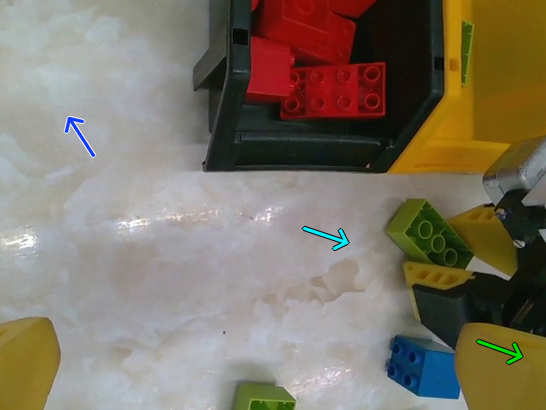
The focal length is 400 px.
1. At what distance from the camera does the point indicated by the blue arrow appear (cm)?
21.4 cm
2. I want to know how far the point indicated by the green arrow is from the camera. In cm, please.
7.6 cm
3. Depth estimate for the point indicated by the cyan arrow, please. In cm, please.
28.9 cm
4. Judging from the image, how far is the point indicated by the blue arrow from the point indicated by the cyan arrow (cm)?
19.5 cm
